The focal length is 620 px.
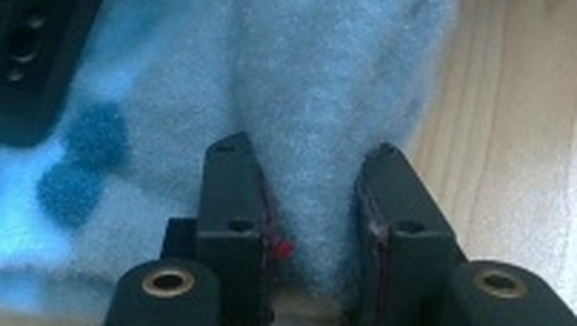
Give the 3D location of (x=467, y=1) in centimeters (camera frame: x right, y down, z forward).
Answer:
(5.3, -4.8, 18.9)

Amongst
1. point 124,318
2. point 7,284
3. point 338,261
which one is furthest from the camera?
point 7,284

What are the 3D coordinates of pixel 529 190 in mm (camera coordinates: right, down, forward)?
(60, 7, 160)

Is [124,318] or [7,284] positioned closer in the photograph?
[124,318]

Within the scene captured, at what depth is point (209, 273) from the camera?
2.86 inches

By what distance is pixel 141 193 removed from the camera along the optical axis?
0.103 metres

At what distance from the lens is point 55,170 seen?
0.357 ft

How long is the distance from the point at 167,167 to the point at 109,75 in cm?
2.0

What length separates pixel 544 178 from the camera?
0.161 m

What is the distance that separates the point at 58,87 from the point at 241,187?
0.042m

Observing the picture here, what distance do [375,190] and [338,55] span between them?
21 millimetres

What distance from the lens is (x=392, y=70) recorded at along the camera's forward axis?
0.101m

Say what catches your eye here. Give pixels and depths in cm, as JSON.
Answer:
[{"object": "fuzzy light-blue glove", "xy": [207, 110], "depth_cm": 10.2}]

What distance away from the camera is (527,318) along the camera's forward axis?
2.67 inches

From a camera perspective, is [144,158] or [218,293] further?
[144,158]

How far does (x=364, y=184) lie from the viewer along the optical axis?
91 millimetres

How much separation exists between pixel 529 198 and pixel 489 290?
0.304 feet

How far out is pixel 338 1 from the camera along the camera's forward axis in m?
0.098
